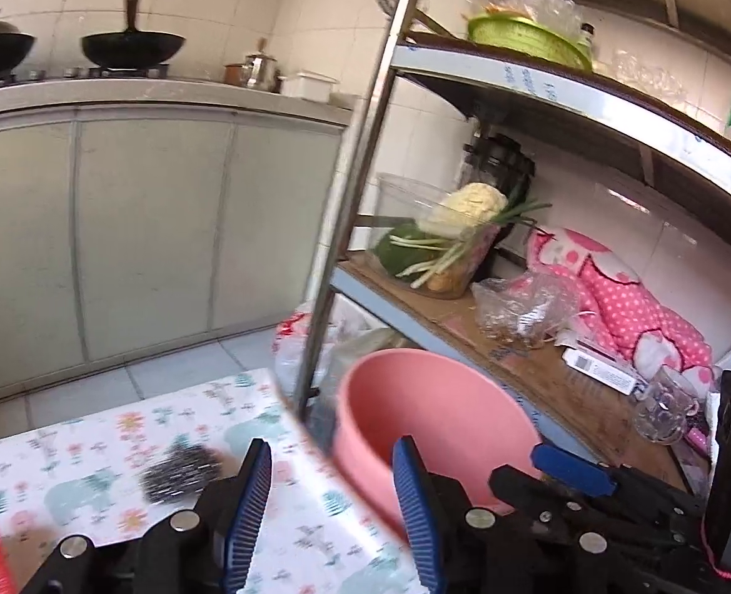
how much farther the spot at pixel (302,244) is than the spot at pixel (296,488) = 958 millimeters
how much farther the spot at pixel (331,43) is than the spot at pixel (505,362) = 621 millimeters
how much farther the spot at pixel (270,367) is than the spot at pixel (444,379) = 690 millimeters
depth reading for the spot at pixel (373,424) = 469 millimeters
